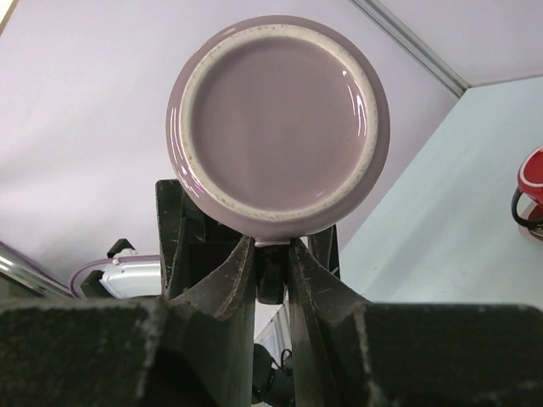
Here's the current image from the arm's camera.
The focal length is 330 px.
Find which of pixel (327, 102) and pixel (144, 243) lies farther from the camera.
Answer: pixel (144, 243)
Which sits closer to the camera, pixel (32, 95) or pixel (237, 121), in this frame?
Answer: pixel (237, 121)
What's the z-distance of pixel (184, 221) from the camera, in cm? Roughly is fine.
Answer: 25
Report the point-to-point distance between pixel (32, 95) and pixel (144, 243). (Unit: cm) Roughly is fine.
Answer: 43
Quick sanity check: pixel (234, 292) more than 10 cm out from the camera?
Answer: No
Compute the depth of pixel (490, 192) in camera coordinates. (Unit: cm) Roughly is fine.
Answer: 53
